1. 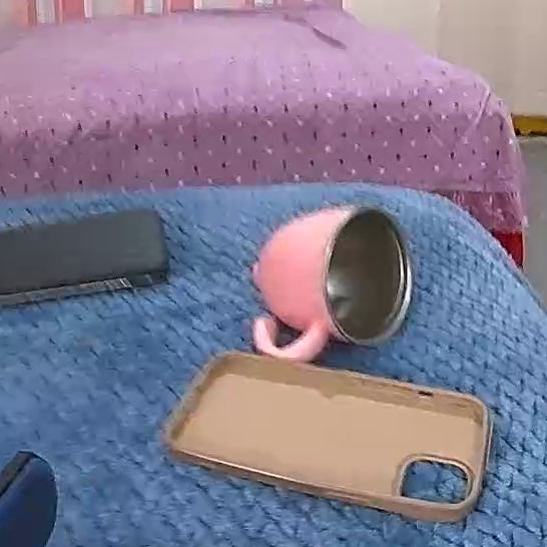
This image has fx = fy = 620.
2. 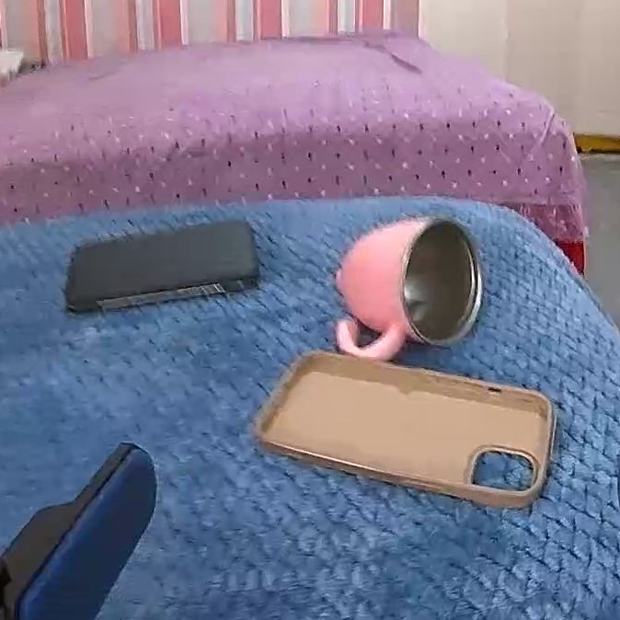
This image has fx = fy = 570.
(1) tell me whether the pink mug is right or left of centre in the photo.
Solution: right
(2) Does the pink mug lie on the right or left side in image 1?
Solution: right
